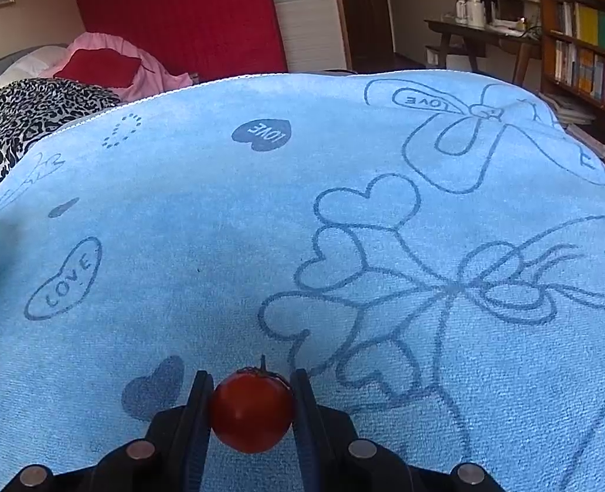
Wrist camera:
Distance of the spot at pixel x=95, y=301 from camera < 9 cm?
no
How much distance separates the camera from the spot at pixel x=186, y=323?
approximately 18.2 cm
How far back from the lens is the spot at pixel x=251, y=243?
approximately 22.8 cm
